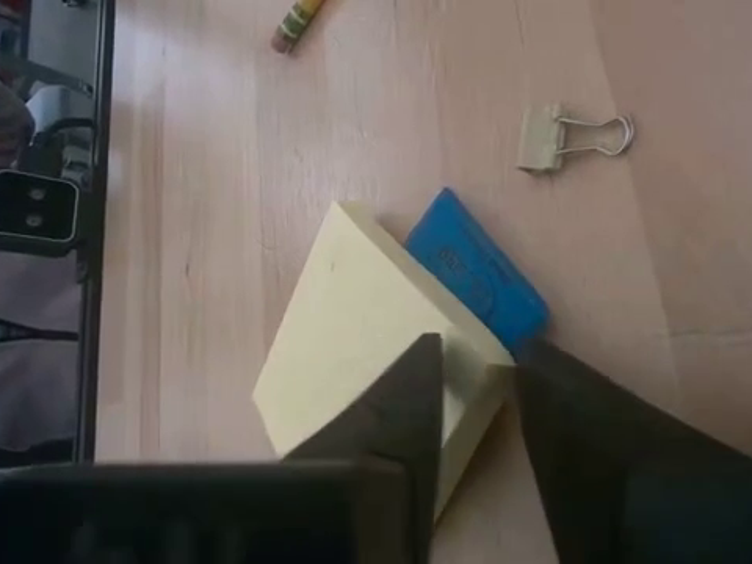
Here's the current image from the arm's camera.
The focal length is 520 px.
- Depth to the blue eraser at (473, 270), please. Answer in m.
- The depth is 0.122 meters.
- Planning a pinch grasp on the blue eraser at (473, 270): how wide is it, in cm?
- I'd put it at 1.5 centimeters.
